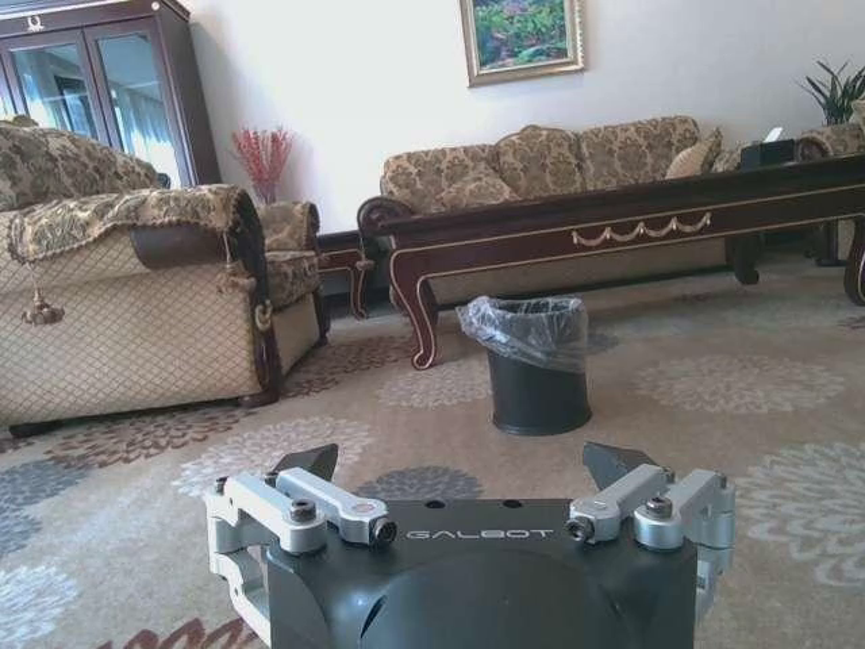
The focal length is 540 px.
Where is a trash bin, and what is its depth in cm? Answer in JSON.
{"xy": [535, 338], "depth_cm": 110.6}
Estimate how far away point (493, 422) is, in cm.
124.8
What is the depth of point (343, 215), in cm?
379.5
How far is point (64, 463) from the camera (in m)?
1.387
